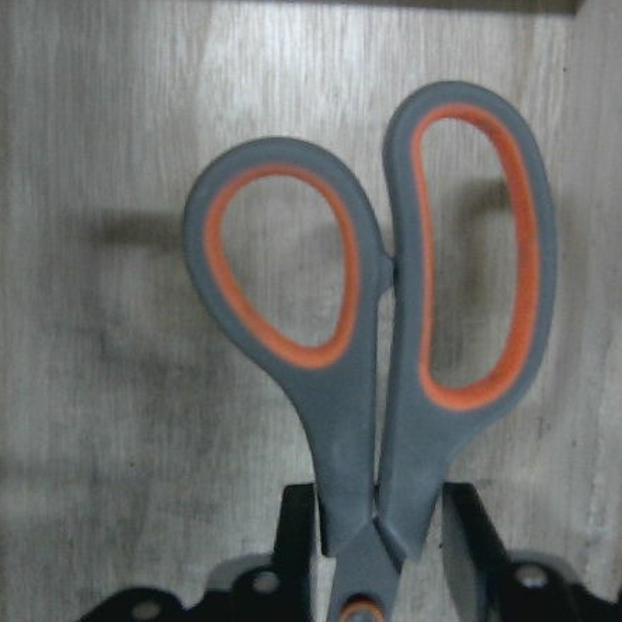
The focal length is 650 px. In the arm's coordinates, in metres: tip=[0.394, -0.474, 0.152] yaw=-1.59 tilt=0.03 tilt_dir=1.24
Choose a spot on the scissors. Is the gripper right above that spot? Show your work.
Scissors: at (372, 524)
Going straight down, the gripper lands at: (378, 522)
Gap right in the picture ≈ -0.002 m
Gap up in the picture ≈ 0.008 m
Picture right, in the arm's axes = (cos(yaw), sin(yaw)) = (cos(-1.59), sin(-1.59)) = (-0.019, -1.000)
Picture up, in the arm's axes = (-sin(yaw), cos(yaw)) = (1.000, -0.019)
Move = gap right * picture right + gap up * picture up = -0.002 * (-0.019, -1.000) + 0.008 * (1.000, -0.019) = (0.008, 0.002) m
Goal = tip + move = (0.394, -0.474) + (0.008, 0.002) = (0.402, -0.472) m
Length of the move = sqrt(0.008^2 + 0.002^2) = 0.008 m
Lined up (within 0.02 m)? 0.008 < 0.02, so yes
